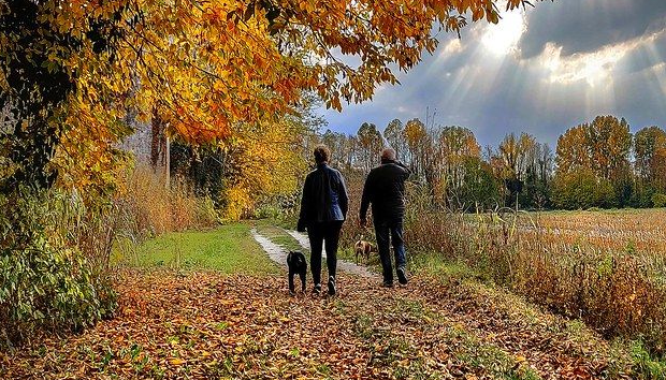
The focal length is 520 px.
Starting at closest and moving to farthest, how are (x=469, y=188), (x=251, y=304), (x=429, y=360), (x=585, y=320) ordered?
(x=429, y=360) → (x=585, y=320) → (x=251, y=304) → (x=469, y=188)

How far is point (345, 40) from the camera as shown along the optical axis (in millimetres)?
4887

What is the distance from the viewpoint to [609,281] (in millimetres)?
5688

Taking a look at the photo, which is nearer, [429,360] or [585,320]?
[429,360]

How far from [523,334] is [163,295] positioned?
445 cm

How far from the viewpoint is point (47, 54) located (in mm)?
4737

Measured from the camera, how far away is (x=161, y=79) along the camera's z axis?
19.7 feet

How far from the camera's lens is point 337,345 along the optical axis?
5.02 m

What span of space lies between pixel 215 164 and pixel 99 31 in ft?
57.0

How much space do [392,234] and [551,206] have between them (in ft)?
10.4

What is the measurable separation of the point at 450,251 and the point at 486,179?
1.79 metres

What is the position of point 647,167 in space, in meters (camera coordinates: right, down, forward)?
(4.86, -0.35, 7.52)

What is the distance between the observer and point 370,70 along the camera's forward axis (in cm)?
511

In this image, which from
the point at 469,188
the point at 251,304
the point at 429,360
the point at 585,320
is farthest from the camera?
the point at 469,188

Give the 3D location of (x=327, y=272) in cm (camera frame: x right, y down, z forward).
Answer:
(-6, 144, 918)

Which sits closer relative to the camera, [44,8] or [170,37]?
[44,8]

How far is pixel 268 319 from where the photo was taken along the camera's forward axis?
5.90m

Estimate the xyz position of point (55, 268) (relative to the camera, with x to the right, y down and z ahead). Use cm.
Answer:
(-251, 74, 523)

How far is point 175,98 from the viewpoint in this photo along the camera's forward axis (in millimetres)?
6062

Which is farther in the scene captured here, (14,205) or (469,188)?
(469,188)

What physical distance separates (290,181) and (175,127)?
14.9 metres

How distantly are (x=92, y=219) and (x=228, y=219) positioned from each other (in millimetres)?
15027

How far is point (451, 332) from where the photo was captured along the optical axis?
521 centimetres
